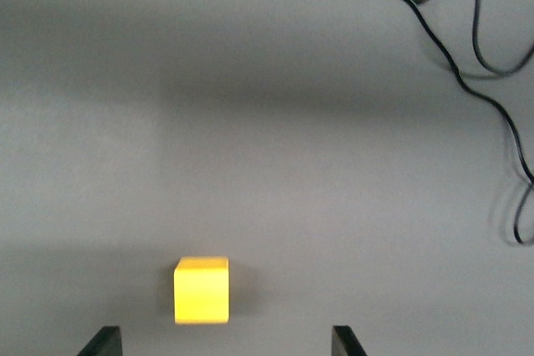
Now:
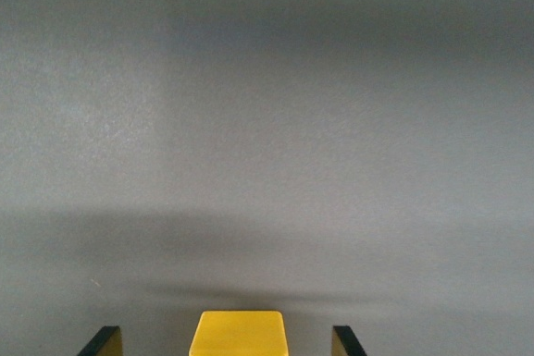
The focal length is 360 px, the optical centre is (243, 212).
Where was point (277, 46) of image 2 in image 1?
[223, 107]
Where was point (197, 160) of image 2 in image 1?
[177, 171]
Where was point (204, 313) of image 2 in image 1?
[180, 261]
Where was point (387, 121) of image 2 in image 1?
[285, 150]
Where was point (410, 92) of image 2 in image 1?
[298, 134]
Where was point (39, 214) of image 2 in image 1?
[81, 202]
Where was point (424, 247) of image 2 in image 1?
[309, 222]
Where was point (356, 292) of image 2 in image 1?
[271, 249]
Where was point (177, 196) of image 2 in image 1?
[165, 192]
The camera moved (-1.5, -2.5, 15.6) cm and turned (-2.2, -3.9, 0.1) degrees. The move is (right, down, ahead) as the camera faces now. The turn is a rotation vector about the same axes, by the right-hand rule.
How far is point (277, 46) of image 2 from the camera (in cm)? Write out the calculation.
Same point in image 1: (223, 107)
Lens distortion: small
With the camera's turn undone = (223, 107) rotated by (2.2, 3.9, -0.1) degrees = (247, 92)
Disparity in y = 92 - 46 = 46 px
Pixels from centre = 92 - 212 = -120 px
Depth = (focal length · move down - pixels from centre · move ahead) / disparity = (360 · (-2.5) - (-120) · 15.6) / 46 = (-900 - (-1872)) / 46 = 972 / 46 = 21.1 cm
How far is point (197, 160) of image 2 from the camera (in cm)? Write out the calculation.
Same point in image 1: (177, 171)
Lens distortion: small
With the camera's turn undone = (177, 171) rotated by (2.2, 3.9, -0.1) degrees = (202, 158)
Disparity in x = 202 - 197 = 5 px, too small to triangulate
Depth ≈ 21.2 cm
